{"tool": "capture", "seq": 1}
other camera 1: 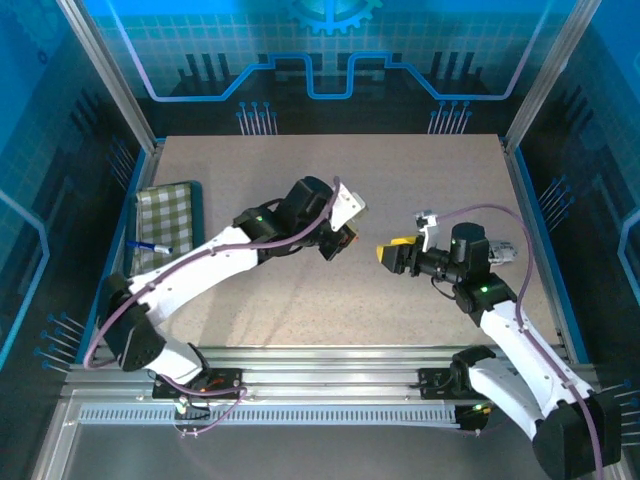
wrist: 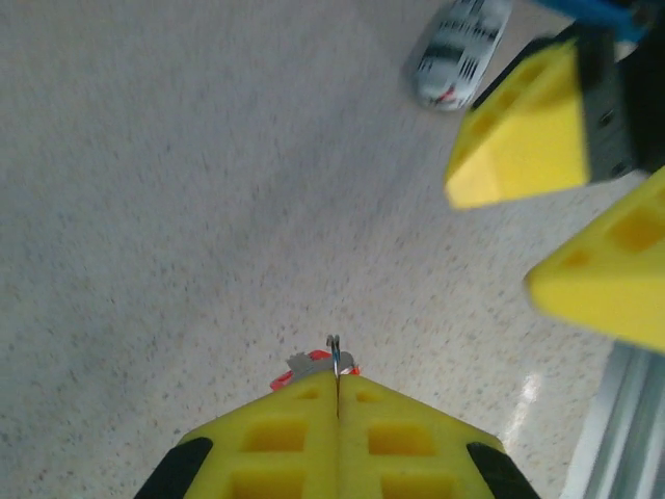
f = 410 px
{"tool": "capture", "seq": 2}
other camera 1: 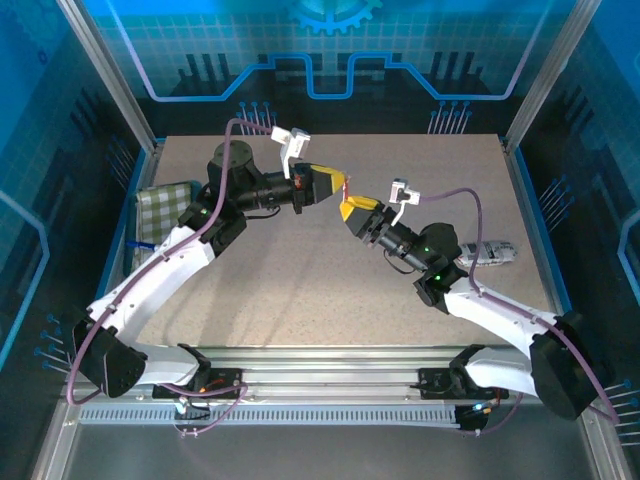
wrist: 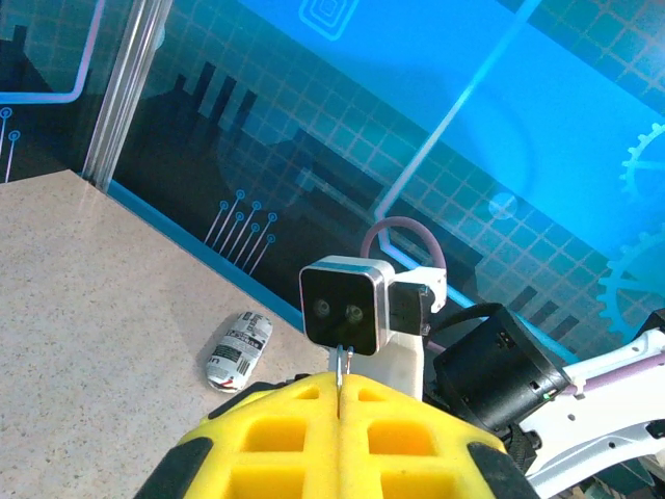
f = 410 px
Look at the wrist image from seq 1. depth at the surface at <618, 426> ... 30.2 centimetres
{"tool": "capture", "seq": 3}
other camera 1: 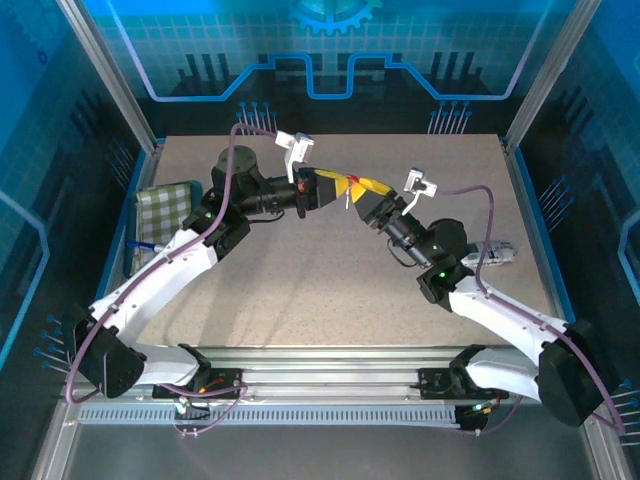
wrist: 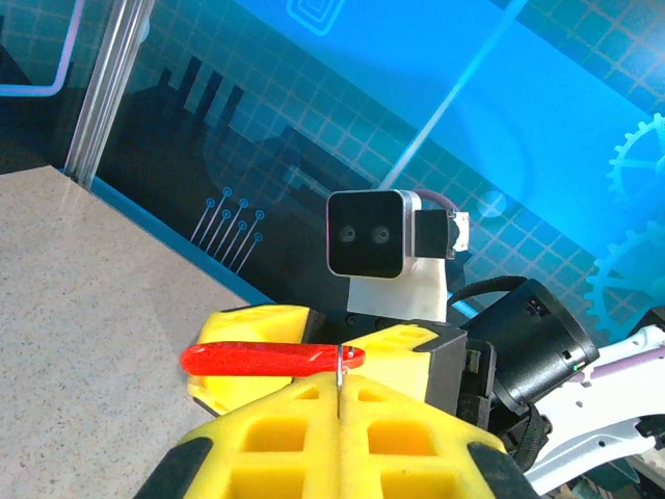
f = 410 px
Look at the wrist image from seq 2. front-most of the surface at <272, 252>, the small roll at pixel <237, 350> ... the small roll at pixel <237, 350>
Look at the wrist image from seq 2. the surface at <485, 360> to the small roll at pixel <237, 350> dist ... 41.5 centimetres
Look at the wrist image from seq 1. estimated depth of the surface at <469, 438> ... 6.4 centimetres
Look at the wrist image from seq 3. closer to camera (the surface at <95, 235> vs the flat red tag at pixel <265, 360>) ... the flat red tag at pixel <265, 360>
